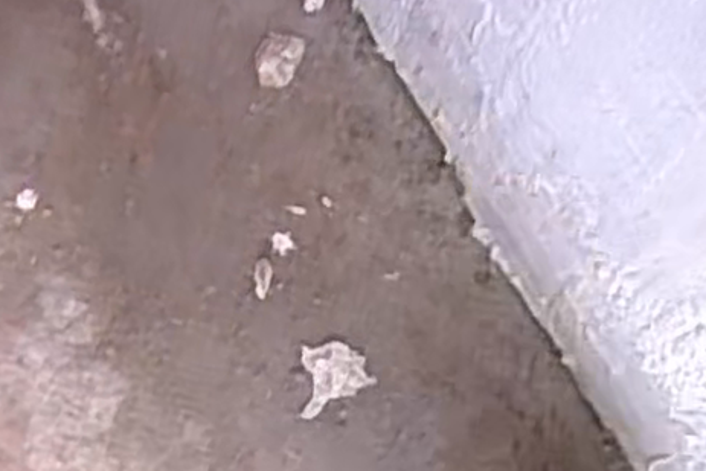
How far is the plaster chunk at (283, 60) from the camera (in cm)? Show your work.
Opposite edges: (278, 32), (278, 89)
Real size ≈ 3.5 cm
Apparent size = 89 − 32 = 57 px
Focal length ≈ 1090 px
Distance = focal length × real size / apparent size = 1090 × 3.5 / 57 = 66.9 cm
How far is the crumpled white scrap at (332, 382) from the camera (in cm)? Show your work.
Opposite edges: (309, 346), (309, 419)
Real size ≈ 4.0 cm
Apparent size = 419 − 346 = 73 px
Distance = focal length × real size / apparent size = 1090 × 4.0 / 73 = 59.7 cm
